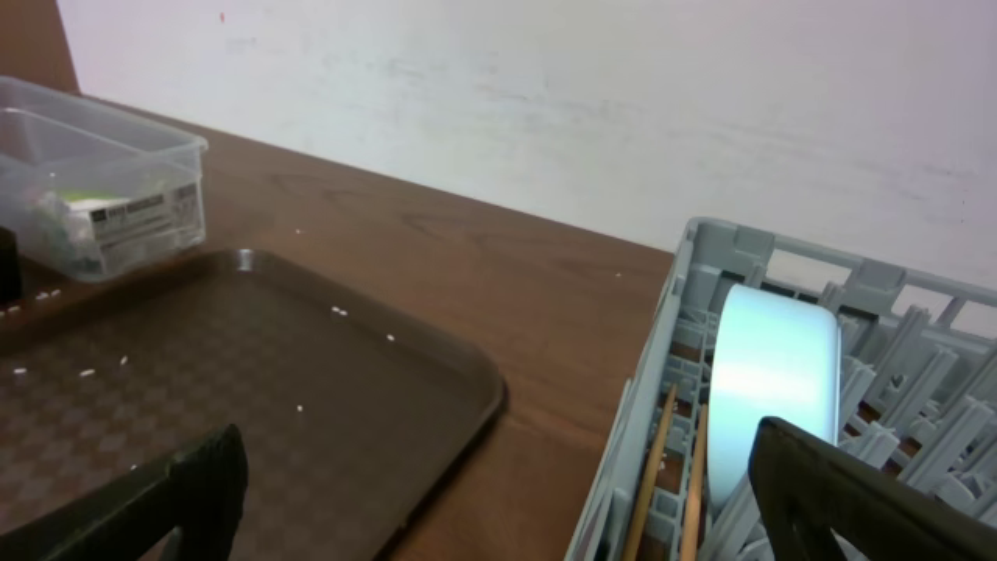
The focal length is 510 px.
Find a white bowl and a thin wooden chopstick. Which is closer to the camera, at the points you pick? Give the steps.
White bowl: pixel (776, 357), depth ~ 22.6 cm
Thin wooden chopstick: pixel (690, 499), depth ~ 27.3 cm
Comparison: 22.6 < 27.3
Closer to the camera: white bowl
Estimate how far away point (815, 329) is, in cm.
23.6
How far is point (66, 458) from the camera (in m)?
0.27
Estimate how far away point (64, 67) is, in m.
0.85
